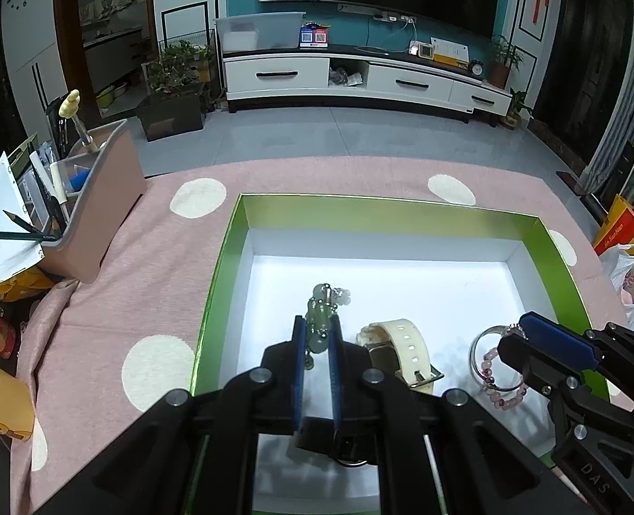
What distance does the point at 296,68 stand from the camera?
1.270 meters

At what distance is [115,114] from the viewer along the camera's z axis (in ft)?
5.551

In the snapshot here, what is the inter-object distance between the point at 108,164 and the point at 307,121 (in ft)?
4.497

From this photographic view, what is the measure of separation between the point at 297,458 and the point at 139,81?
3.846 m

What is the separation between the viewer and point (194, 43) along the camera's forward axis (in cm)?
121.4

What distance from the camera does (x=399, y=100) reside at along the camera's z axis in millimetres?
1484

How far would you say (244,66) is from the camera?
1209mm

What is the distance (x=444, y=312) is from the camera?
216mm

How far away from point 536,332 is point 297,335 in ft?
0.446

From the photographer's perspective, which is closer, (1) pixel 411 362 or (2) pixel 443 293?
(1) pixel 411 362

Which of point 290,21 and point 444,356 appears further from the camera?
point 290,21

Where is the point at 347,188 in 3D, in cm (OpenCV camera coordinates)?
(3.6, -8.2, 31.5)

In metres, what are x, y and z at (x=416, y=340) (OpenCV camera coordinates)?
(0.054, 0.046, 0.138)

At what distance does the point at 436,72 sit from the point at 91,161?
1.847 metres

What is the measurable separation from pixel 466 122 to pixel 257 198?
2101mm

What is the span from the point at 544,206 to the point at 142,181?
0.621 metres

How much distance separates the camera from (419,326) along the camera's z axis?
209 millimetres

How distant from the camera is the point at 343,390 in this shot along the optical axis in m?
0.076

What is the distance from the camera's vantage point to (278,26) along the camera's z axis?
42.23 inches

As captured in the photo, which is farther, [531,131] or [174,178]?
[531,131]

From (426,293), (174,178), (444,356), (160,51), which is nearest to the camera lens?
(444,356)

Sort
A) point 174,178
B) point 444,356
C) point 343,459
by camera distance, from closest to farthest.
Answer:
point 343,459 < point 444,356 < point 174,178

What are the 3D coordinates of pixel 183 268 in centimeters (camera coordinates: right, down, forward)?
(-12.5, 1.1, 23.4)
